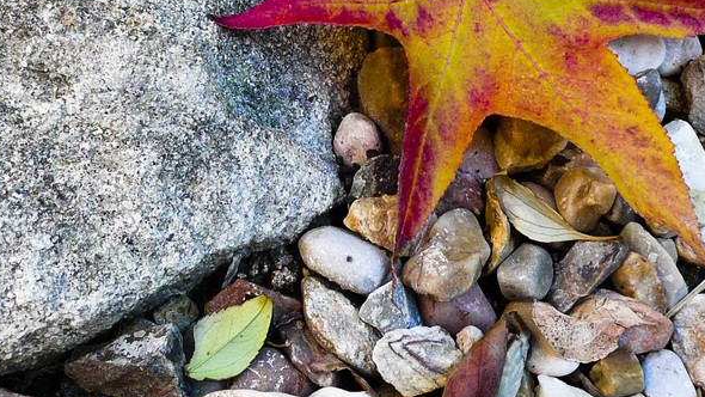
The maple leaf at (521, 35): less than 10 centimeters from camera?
no

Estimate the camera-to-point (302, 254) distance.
26.6 centimeters

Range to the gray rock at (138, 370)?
23.8 centimeters

